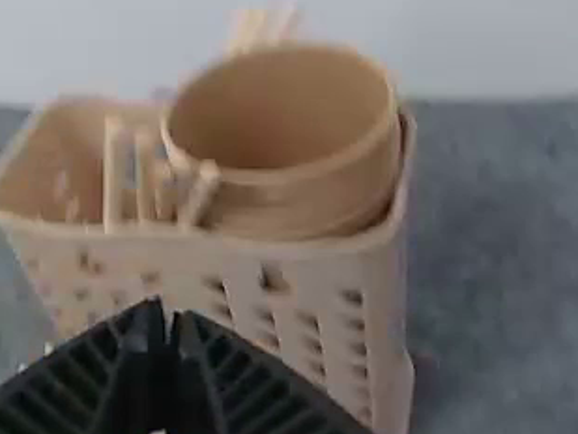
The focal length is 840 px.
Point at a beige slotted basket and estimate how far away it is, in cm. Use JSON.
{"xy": [322, 303], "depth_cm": 28.8}
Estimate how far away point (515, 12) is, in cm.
50.0
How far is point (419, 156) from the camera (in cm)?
50.7
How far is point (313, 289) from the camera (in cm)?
28.4
